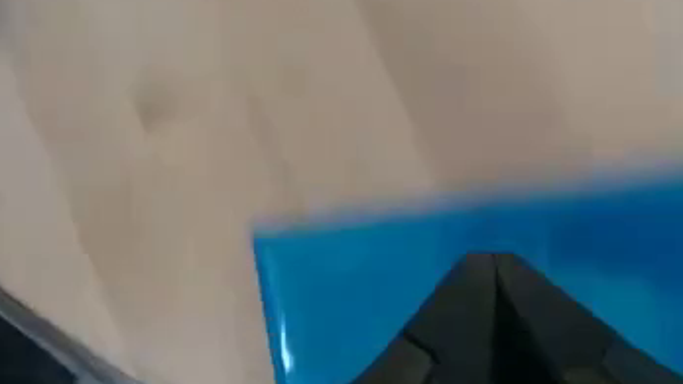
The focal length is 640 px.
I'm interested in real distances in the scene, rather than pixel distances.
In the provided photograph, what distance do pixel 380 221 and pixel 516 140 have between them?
0.051 meters

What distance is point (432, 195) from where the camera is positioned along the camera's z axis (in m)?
0.200

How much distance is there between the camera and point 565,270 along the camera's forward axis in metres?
0.181

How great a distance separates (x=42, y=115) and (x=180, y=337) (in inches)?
4.09

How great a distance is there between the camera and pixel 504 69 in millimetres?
187

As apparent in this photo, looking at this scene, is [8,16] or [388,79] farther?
[8,16]

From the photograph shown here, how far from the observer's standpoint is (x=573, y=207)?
0.180m

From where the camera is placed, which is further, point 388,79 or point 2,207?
point 2,207

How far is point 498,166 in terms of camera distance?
19.0 cm

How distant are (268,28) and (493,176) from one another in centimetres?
9.2

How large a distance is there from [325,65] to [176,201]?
77mm

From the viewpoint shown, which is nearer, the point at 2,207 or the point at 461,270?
the point at 461,270

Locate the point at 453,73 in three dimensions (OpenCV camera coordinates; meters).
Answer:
(0.035, -0.037, 0.194)

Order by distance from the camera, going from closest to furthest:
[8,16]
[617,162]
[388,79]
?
1. [617,162]
2. [388,79]
3. [8,16]

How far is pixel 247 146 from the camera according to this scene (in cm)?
22.7

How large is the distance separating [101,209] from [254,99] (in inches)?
3.12

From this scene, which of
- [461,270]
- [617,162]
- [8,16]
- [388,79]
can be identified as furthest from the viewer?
[8,16]

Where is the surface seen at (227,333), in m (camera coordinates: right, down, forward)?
(-0.039, 0.050, 0.237)

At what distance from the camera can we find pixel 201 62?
0.232 m

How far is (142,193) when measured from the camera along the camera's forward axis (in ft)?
0.813

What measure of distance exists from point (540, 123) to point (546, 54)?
2.1cm

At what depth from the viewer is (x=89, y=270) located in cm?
26.1

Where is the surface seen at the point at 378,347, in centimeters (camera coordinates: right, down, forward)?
(1.3, 5.1, 21.0)
